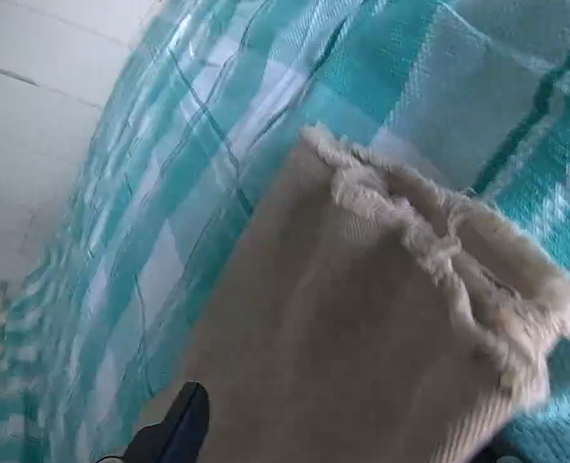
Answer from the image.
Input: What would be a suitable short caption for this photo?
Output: A piece of tan fabric with a frayed end lies on a teal and white cloth.
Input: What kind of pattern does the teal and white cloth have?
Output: A checked or plaid pattern
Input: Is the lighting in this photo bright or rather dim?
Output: Rather dim
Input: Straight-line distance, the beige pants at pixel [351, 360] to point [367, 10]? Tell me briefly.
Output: Around 7.4 in.
